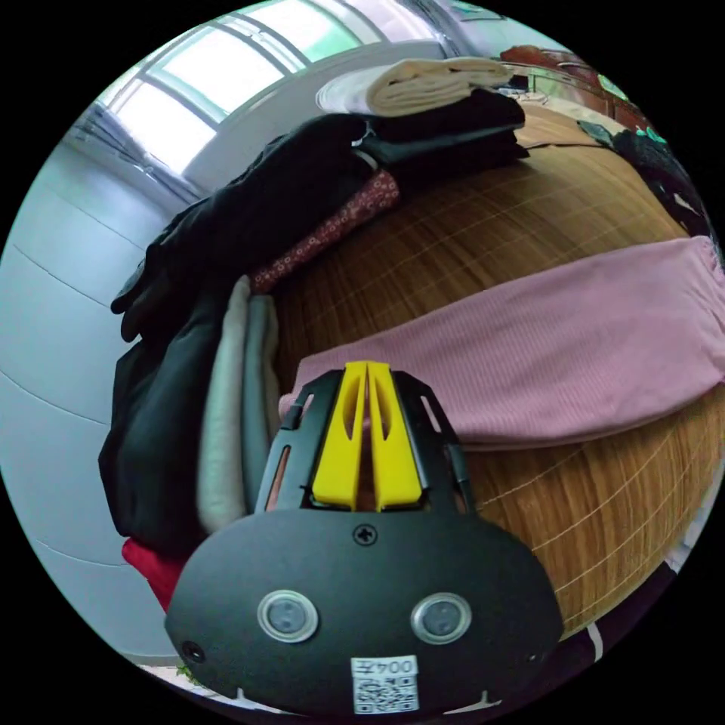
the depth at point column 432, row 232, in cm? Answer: about 41.6 centimetres
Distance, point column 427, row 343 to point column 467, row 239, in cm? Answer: about 25.9 centimetres
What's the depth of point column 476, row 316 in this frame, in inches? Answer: about 12.3 inches
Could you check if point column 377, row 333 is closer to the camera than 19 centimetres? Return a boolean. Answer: false
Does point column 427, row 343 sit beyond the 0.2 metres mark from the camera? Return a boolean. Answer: true
